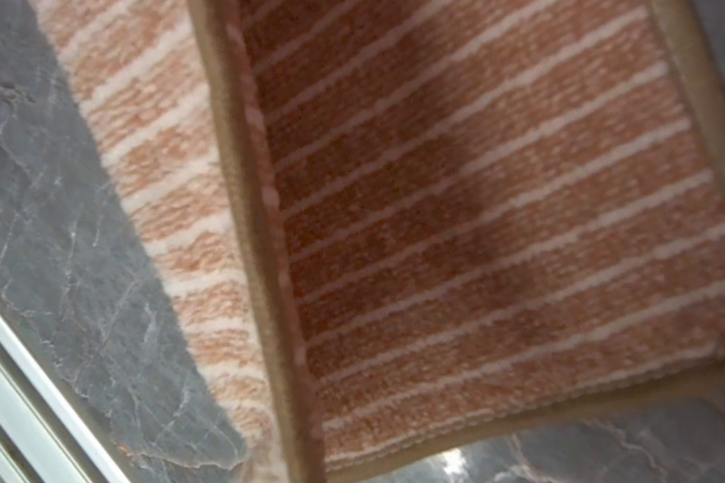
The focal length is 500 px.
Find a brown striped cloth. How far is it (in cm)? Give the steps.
Pixel: (374, 33)
Edges: (132, 219), (698, 31)
Size in the image = √((698 − 132)² + (219 − 31)²) = 596 px
Real size ≈ 16.2 cm
Depth = focal length × real size / size in the image = 500 × 16.2 / 596 = 13.6 cm
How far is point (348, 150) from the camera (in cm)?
14.0
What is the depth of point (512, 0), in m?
0.120
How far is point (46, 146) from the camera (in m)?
0.177
